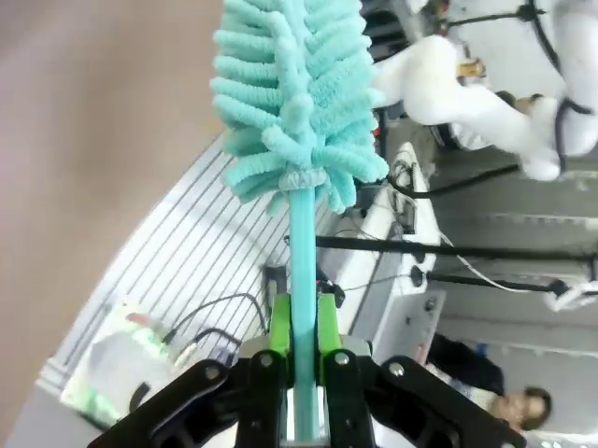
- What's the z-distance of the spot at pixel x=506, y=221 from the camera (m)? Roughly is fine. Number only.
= 2.67
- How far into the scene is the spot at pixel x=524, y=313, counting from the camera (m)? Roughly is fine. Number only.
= 2.10
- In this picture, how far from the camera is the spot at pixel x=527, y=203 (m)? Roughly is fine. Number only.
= 2.64
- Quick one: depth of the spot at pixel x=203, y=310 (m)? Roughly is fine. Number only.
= 0.67
